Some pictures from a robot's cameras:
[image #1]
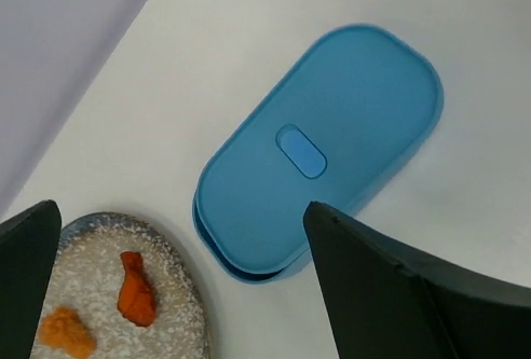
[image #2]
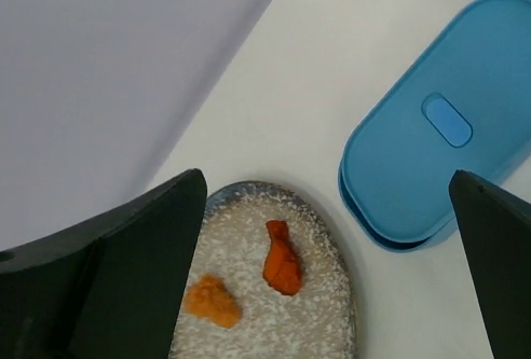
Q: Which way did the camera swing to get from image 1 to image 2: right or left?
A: left
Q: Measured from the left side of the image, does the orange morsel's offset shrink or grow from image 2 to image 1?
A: shrink
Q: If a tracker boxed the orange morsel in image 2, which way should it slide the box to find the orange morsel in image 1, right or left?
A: left
